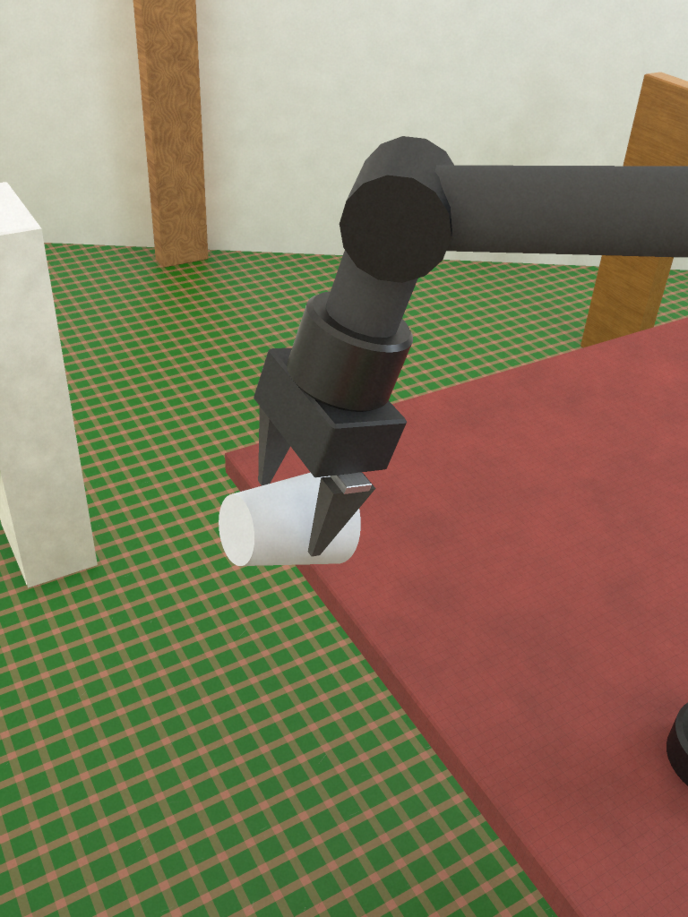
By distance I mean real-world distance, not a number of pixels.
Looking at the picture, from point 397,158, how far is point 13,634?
1748mm

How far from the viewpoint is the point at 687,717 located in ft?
2.261

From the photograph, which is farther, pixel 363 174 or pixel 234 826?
pixel 234 826

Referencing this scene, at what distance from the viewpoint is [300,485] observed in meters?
0.617

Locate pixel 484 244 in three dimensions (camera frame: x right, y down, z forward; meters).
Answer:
(0.075, -0.115, 0.481)

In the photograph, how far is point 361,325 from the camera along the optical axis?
51.7 centimetres

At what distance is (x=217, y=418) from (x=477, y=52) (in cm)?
161.5

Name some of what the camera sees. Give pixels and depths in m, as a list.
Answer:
- cup (280,526): 0.594 m

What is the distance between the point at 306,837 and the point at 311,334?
52.42 inches

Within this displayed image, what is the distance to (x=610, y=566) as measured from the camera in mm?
870

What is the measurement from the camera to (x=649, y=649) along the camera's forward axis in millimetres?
788

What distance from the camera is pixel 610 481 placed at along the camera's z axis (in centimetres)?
97.7

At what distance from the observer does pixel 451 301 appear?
331.0 cm

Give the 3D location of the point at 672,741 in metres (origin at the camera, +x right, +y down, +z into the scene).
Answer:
(0.252, 0.218, 0.690)

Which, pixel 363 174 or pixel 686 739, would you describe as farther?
pixel 686 739

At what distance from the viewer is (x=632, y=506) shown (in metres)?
0.945

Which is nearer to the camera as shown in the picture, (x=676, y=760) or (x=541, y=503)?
(x=676, y=760)

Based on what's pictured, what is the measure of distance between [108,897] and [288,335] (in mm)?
1938
